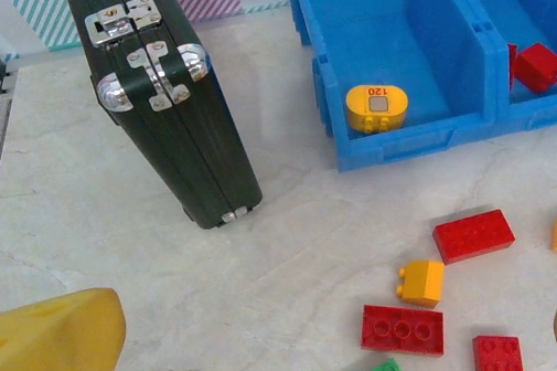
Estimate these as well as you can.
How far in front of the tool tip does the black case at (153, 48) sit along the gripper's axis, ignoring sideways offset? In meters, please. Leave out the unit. 0.177
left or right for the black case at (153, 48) left
